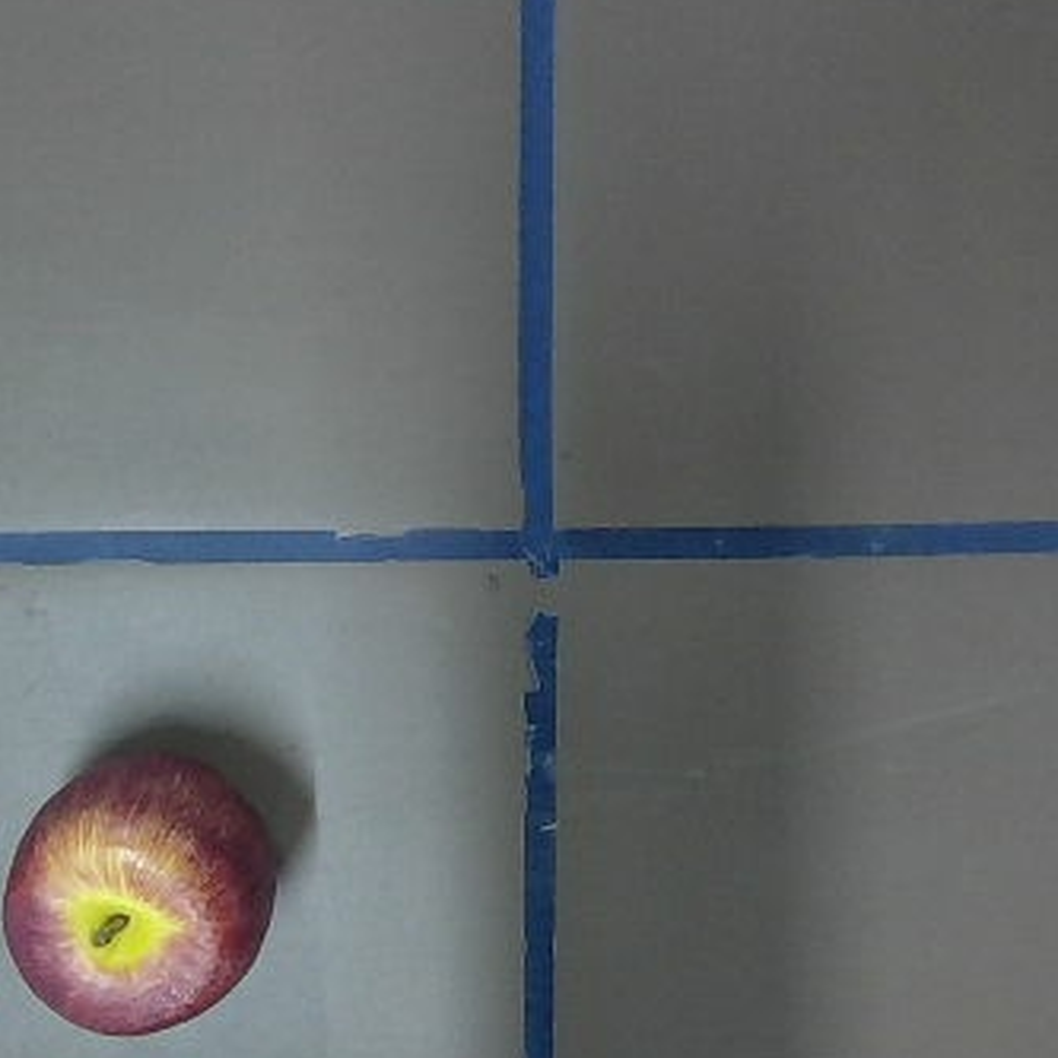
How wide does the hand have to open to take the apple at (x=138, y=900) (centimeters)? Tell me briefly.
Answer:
8.1 centimeters wide.
